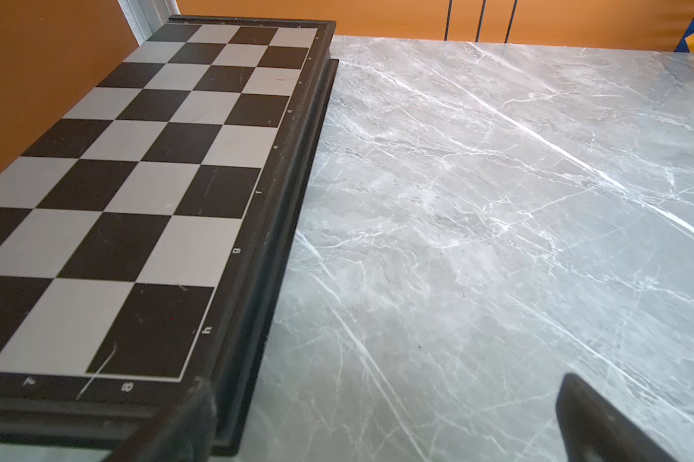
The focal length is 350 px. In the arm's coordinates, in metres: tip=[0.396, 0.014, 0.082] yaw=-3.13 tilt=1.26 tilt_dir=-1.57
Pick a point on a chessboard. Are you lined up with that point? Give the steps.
Chessboard: at (116, 193)
Spot straight below the gripper: (382, 456)
Gap right in the image ≈ -0.143 m
Gap up in the image ≈ 0.101 m
Image right, in the arm's axes = (cos(yaw), sin(yaw)) = (cos(-3.13), sin(-3.13)) = (-1.000, -0.012)
Image up, in the arm's axes = (-sin(yaw), cos(yaw)) = (0.012, -1.000)
Move = gap right × image right + gap up × image up = -0.143 × (-1.000, -0.012) + 0.101 × (0.012, -1.000) = (0.144, -0.099) m
New position = tip + move = (0.396, 0.014) + (0.144, -0.099) = (0.540, -0.085) m
Length of the move = √(0.144² + (-0.099)²) = 0.175 m
Lined up (within 0.02 m)? 0.175 ≥ 0.02, so no
